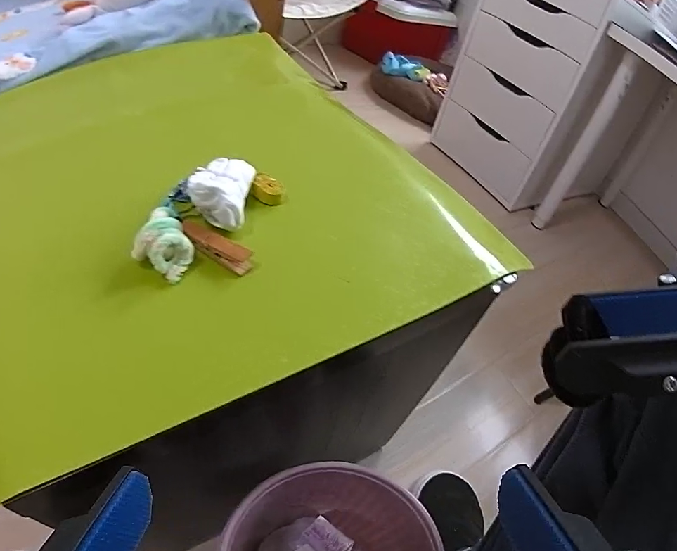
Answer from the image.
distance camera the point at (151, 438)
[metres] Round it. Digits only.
0.20
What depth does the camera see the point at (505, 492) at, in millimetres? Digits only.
98
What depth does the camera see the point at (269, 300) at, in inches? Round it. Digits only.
11
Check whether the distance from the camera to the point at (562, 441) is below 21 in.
yes
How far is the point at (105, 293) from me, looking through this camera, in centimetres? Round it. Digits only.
25
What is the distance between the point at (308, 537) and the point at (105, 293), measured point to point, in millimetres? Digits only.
397
